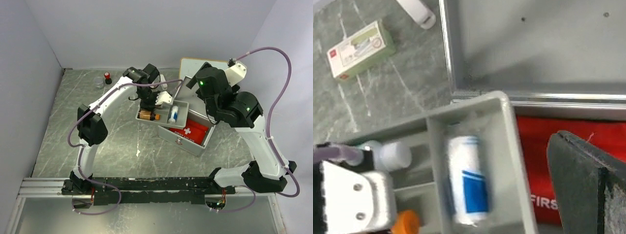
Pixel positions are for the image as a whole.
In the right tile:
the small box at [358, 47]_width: 6.1 cm
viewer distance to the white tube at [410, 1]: 64.2 cm
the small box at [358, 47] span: 11.8 cm
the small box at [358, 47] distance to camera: 66.7 cm
